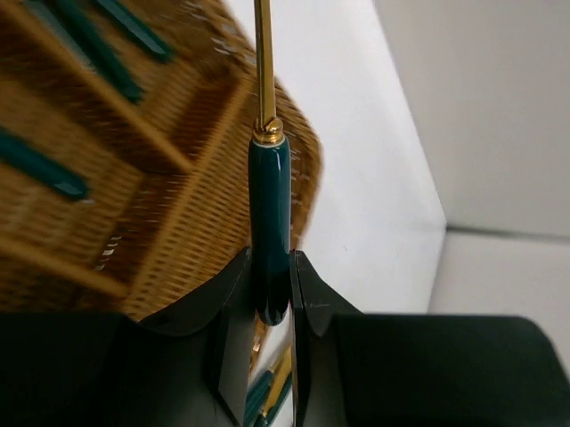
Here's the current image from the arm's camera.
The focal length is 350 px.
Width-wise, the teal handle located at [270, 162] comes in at 0.012 m.
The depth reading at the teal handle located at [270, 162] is 0.098 m.
